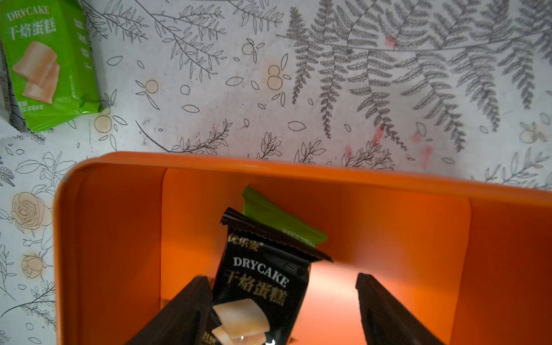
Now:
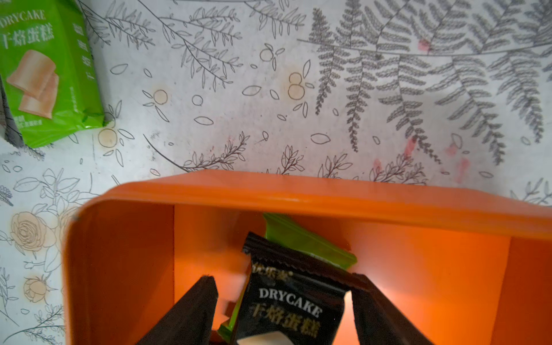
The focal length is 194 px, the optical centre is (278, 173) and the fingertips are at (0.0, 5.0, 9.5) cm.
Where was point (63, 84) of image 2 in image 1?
[63, 72]
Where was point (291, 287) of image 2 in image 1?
[262, 257]
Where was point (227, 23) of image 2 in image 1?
[213, 19]
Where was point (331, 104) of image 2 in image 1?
[306, 94]
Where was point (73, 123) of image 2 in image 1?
[71, 108]
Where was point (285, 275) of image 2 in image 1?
[256, 245]
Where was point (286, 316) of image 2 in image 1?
[256, 285]
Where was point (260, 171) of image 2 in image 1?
[241, 155]
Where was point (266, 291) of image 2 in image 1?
[239, 260]
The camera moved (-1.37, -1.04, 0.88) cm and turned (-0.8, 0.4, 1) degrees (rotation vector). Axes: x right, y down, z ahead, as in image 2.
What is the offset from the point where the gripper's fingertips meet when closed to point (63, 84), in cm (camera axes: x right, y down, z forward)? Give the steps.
Same point in image 1: (63, 72)
Lens distortion: small, but non-square pixels can throw off triangulation
Depth ≈ 10.4 cm
Right of the camera ≈ -11.6 cm
Down from the camera ≈ -4.5 cm
Offset = (right, down, depth) - fingertips = (-11.6, -4.5, 10.4) - (0.0, 5.0, 9.5) = (-11.6, -9.5, 0.9) cm
Would the fingertips close on that exact spot? no
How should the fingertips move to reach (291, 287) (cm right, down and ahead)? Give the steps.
Same point in image 1: (262, 257)
Lens distortion: small
With the camera's turn undone = (262, 257) rotated by (0.8, -0.4, -1) degrees = (262, 254)
Parallax in y = 254 - 287 = -33 px
Pixels from centre = 254 - 173 = 81 px
Depth = (focal length · move down - pixels from centre · move ahead) / parallax = (194 · (-1.04) - 81 · 0.88) / (-33) = (-201.76 - 71.28) / (-33) = -273.04 / (-33) = 8.3 cm
Right of the camera ≈ 0.5 cm
Down from the camera ≈ 4.5 cm
Offset = (right, down, depth) - fingertips = (0.5, 4.5, 8.3) - (0.0, 5.0, 9.5) = (0.5, -0.5, -1.2) cm
Would the fingertips close on that exact spot? maybe
